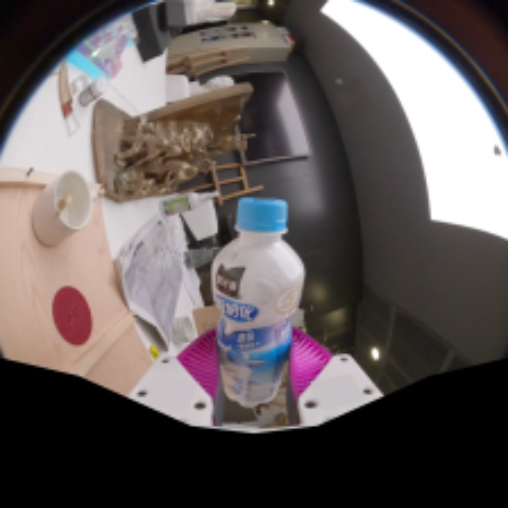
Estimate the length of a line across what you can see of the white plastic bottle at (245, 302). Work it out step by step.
True span: about 4.4 cm
Opposite edges: (216, 302), (298, 302)
Apparent span = 298 - 216 = 82 px
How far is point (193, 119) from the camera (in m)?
0.471
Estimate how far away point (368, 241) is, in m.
2.459
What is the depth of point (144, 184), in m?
0.465
